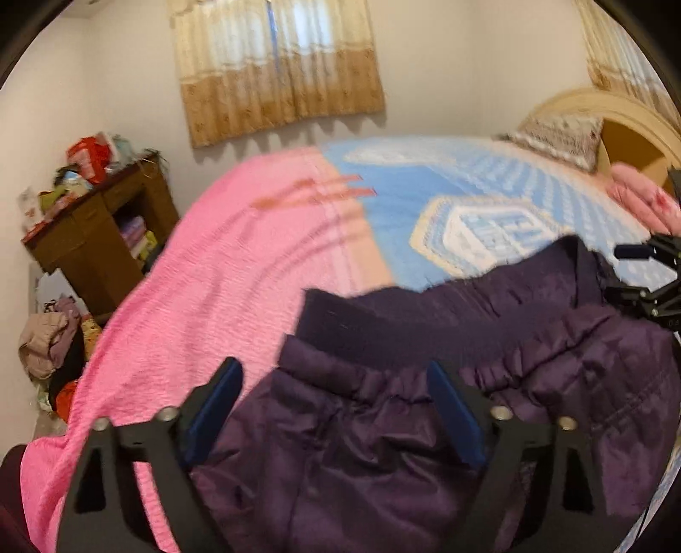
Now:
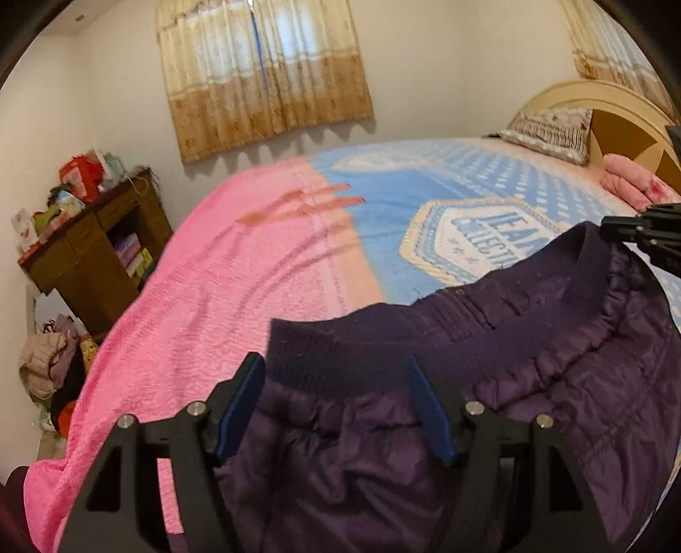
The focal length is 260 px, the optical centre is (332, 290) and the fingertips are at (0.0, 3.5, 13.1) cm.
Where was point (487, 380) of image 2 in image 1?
[495, 360]
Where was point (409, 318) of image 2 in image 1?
[420, 303]
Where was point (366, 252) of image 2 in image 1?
[377, 241]
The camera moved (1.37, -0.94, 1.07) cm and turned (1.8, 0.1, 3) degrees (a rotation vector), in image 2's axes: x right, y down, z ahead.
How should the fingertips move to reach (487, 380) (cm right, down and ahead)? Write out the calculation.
Same point in image 1: (495, 360)
Lens distortion: too large to triangulate
Estimated depth ~ 15.3 cm
Right of the camera ~ 11.1 cm
Down from the camera ~ 6.4 cm
From the fingertips = (right, down, depth) - fingertips = (11.1, 6.4, 15.3) - (0.0, 3.5, 13.1) = (11.1, 2.9, 2.2) cm
Would the fingertips close on that exact spot? no
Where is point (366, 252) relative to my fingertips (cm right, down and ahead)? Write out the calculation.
Same point in image 1: (377, 241)
Lens distortion: small
Without the rotation = (377, 241) rotated by (-1.8, -0.1, -3) degrees = (374, 247)
Parallax in x = 374 - 366 = 8 px, too small to triangulate
Estimated depth ~ 36.6 cm
Right of the camera ~ 4.9 cm
Down from the camera ~ -5.5 cm
From the fingertips = (right, down, depth) - fingertips = (4.9, -5.5, 36.6) - (0.0, 3.5, 13.1) = (4.9, -9.0, 23.5) cm
Would the fingertips close on that exact spot? no
